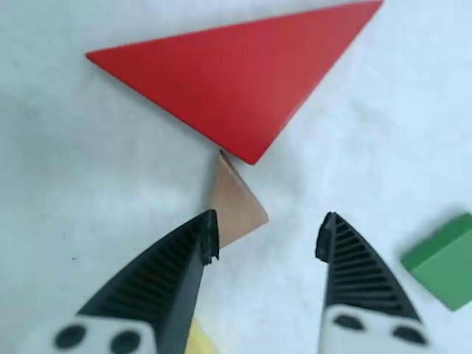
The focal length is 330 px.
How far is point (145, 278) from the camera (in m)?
0.094
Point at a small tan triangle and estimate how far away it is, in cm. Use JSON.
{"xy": [234, 207], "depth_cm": 13.5}
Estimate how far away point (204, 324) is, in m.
0.171
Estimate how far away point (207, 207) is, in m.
0.143
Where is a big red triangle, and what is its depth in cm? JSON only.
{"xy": [236, 82], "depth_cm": 11.7}
